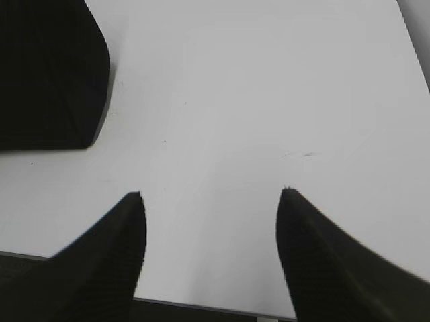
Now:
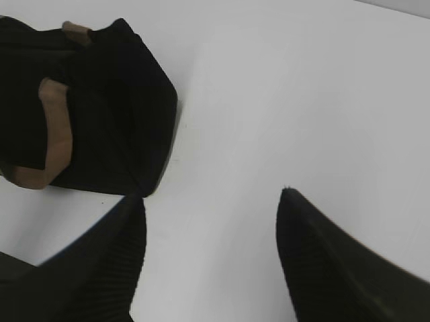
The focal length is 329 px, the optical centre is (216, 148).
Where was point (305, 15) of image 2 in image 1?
out of view
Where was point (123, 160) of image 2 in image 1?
[49, 82]
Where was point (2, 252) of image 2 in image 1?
out of view
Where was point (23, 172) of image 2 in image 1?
out of view
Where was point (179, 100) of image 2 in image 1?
[111, 63]
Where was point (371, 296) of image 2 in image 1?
on the gripper
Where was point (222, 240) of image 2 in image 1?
[176, 179]
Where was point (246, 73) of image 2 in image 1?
[178, 35]
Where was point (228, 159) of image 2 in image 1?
[171, 106]
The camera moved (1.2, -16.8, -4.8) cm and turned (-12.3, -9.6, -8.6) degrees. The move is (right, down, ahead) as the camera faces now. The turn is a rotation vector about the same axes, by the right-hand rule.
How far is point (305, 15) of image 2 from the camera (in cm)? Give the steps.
Match in image 1: out of view, so can't triangulate
Depth by eye ≈ 56.0 cm
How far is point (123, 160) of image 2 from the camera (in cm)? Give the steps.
Match in image 1: (49, 82)
Lens distortion: small
With the camera's turn undone = (49, 82) rotated by (12.3, 9.6, 8.6) degrees = (121, -10)
Shift in y = -10 − 160 = -170 px
Pixels from centre = -10 − 148 = -158 px
Depth = (focal length × move down − pixels from centre × move ahead) ÷ shift = (329 × (-16.8) − (-158) × (-4.8)) ÷ (-170) = (-5527.2 − 758.4) ÷ (-170) = -6285.6 ÷ (-170) = 37.0 cm
